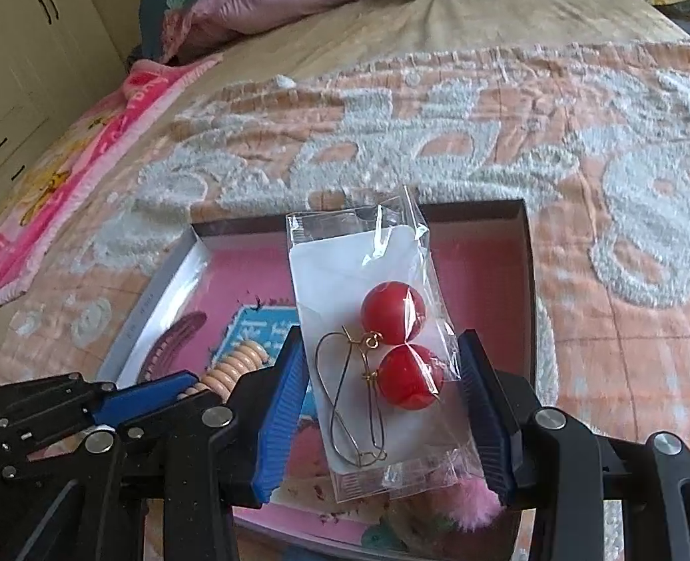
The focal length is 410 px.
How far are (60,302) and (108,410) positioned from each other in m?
0.381

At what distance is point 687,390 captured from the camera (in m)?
0.163

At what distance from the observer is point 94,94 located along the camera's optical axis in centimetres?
216.9

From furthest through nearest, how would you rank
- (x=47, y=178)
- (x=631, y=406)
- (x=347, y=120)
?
1. (x=47, y=178)
2. (x=347, y=120)
3. (x=631, y=406)

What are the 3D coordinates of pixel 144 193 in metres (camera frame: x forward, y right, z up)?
(0.549, -0.301, 0.121)

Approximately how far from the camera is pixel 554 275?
0.819 feet

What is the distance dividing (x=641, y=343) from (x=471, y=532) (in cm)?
14.7

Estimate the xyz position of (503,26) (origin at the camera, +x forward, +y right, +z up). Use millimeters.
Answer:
(577, 273, 443)

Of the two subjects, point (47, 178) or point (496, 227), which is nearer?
point (496, 227)

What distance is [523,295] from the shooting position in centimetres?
23.2

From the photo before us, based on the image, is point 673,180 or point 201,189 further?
point 201,189

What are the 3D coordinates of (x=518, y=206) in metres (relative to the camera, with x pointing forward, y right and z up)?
(0.256, 0.117, 0.049)

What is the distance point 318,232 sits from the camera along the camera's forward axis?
5.77 inches

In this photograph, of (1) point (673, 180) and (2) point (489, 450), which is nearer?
(2) point (489, 450)

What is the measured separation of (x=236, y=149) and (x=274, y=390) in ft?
1.625

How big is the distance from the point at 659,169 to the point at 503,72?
264 mm

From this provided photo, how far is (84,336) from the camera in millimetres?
379

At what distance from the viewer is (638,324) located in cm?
20.2

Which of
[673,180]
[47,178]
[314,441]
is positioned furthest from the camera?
[47,178]

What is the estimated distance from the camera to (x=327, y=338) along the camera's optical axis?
0.127 m

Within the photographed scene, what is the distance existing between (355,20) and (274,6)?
313 millimetres

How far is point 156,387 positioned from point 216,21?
1.221m

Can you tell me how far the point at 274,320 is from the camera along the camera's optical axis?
30.4 cm
